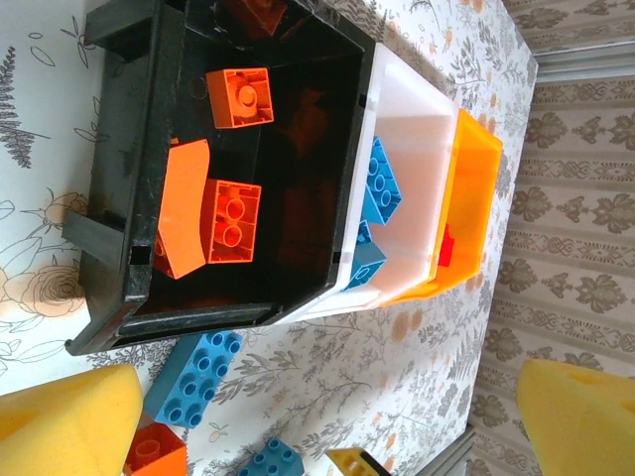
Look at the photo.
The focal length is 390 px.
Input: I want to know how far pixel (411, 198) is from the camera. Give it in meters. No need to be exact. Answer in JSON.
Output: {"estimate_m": 0.32}
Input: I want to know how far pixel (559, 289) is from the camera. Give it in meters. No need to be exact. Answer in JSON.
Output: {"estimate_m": 0.70}
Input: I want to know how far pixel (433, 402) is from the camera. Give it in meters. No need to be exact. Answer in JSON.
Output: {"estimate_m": 0.59}
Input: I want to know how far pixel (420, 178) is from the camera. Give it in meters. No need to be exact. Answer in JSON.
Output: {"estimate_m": 0.31}
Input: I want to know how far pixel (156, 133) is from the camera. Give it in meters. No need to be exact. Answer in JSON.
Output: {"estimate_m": 0.13}
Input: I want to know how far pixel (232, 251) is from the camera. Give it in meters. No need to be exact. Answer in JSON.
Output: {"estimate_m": 0.24}
